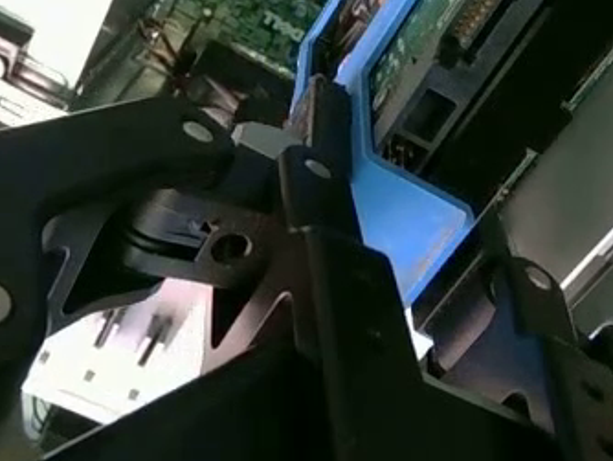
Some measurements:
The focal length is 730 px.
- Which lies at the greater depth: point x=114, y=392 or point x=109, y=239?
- Point x=114, y=392
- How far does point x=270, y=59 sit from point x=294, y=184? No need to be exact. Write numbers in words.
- Three hundred forty millimetres
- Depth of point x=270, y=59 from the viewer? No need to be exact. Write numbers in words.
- Four hundred thirty-eight millimetres
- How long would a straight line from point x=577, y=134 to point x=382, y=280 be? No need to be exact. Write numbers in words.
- Three hundred sixty-seven millimetres
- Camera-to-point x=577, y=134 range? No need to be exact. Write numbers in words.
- Four hundred twenty-five millimetres
